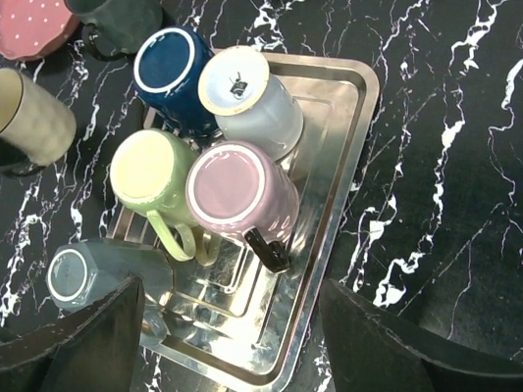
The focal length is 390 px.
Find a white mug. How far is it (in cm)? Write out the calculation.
Pixel: (12, 106)
Opposite edges: (6, 140), (44, 89)
Span in pixels = √((44 − 6)² + (140 − 89)²) = 64 px
Physical span ≈ 7.3 cm
Distance = focal length × physical span / span in pixels = 390 × 7.3 / 64 = 44.5 cm
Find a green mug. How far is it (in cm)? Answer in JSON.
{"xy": [151, 164], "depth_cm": 35.5}
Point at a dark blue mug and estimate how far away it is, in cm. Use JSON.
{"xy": [174, 56], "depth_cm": 37.3}
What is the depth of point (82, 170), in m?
0.507
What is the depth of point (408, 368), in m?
0.073
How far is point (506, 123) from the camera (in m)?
0.333
